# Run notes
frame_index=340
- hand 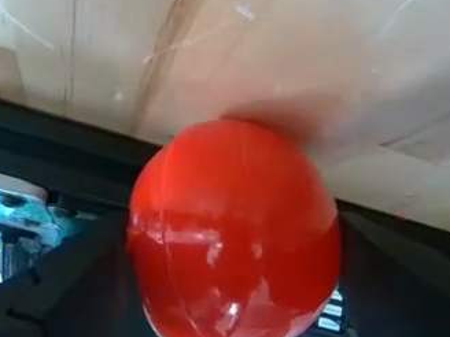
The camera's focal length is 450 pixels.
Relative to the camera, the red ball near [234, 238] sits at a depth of 3 inches.
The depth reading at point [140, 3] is 3 inches.
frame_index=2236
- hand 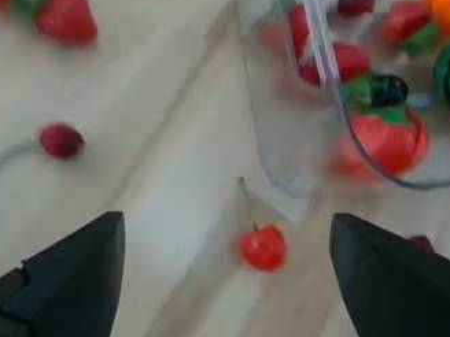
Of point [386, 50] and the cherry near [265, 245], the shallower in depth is the cherry near [265, 245].
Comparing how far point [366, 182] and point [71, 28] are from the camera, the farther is point [366, 182].
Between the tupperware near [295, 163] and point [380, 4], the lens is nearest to the tupperware near [295, 163].
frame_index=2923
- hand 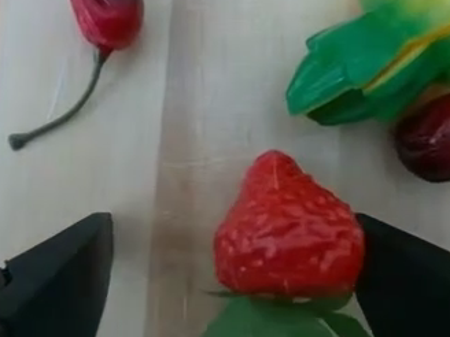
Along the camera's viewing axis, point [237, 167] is 5 inches out.
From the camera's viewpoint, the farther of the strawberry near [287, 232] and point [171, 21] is point [171, 21].
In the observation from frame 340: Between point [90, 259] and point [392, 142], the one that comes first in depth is point [90, 259].
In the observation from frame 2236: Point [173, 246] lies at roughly 10 inches from the camera.
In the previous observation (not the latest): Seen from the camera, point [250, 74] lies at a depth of 11 inches.
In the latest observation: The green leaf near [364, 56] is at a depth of 4 inches.
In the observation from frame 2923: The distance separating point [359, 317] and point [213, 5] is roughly 3 inches.
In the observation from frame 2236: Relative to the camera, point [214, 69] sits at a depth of 11 inches.
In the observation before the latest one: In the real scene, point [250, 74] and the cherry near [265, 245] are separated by 4 inches, point to point.
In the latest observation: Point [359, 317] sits 5 inches from the camera.
